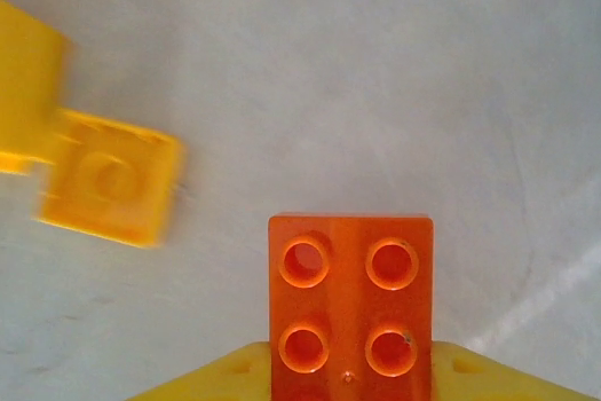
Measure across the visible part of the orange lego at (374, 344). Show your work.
True size ≈ 2.8 cm
Edge pixels: (271, 344), (431, 344)
Apparent size = 431 - 271 = 160 px
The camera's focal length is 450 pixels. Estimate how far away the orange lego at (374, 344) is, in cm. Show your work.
Distance = focal length · true size / apparent size = 450 · 2.8 / 160 = 7.9 cm
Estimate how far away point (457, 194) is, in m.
0.13
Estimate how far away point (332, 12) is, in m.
0.13
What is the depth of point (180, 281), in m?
0.13
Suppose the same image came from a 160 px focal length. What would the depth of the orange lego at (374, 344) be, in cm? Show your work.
Distance = focal length · true size / apparent size = 160 · 2.8 / 160 = 2.8 cm
